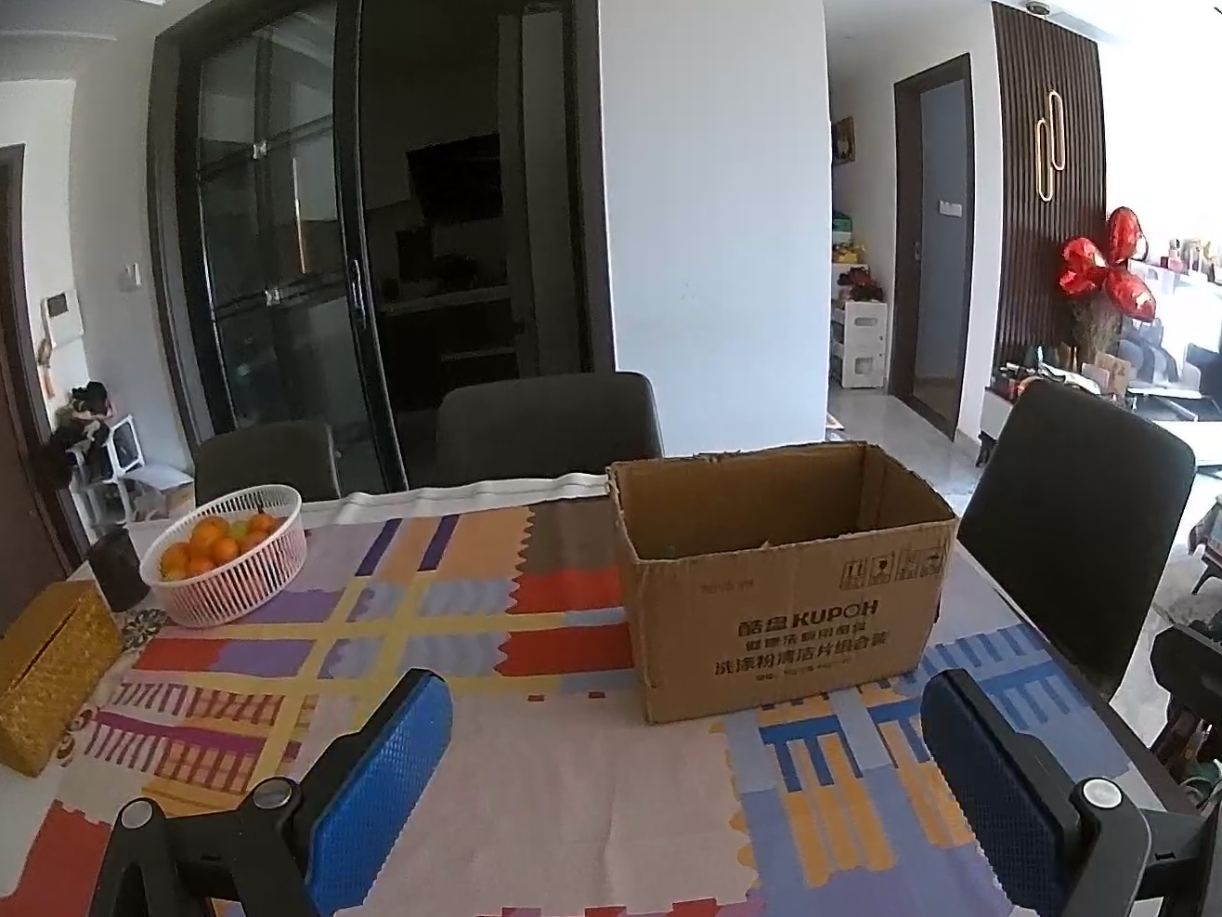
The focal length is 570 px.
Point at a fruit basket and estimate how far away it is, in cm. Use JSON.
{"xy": [230, 590], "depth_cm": 49.3}
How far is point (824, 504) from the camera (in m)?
0.507
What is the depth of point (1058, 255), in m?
2.087
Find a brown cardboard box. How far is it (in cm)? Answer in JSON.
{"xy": [787, 573], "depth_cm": 35.4}
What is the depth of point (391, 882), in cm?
27.5
